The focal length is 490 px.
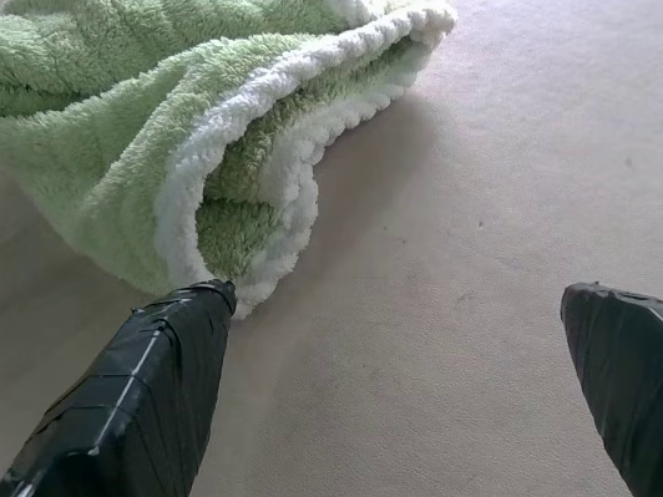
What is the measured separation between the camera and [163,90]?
0.422ft

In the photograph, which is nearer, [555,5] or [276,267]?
[276,267]

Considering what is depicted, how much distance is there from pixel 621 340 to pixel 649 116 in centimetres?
12.2

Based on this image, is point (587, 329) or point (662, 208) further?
point (662, 208)

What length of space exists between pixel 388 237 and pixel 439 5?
0.08 m

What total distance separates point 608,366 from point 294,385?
0.244 ft

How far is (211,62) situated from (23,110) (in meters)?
0.06

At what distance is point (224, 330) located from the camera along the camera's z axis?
0.319ft

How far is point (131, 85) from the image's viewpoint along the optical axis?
0.429 ft

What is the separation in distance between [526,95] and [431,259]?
7.8cm

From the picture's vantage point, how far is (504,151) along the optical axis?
163 mm

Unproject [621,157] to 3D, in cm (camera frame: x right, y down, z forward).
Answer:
(9.4, -3.0, 15.6)

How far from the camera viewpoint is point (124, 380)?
0.202ft

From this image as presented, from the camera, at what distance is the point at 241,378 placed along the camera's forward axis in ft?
0.42

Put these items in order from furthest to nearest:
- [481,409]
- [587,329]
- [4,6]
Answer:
[4,6] > [481,409] > [587,329]

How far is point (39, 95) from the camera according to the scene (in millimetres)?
142

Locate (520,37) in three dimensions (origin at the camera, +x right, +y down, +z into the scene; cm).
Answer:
(7.4, -8.2, 19.0)

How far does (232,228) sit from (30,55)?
0.07 m

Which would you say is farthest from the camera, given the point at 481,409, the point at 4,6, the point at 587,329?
the point at 4,6

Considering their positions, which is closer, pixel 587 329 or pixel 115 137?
pixel 587 329

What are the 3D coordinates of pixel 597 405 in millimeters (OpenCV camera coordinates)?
(48, 28, 86)

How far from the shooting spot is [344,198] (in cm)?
15.4

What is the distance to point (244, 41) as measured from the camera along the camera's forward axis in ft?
0.42
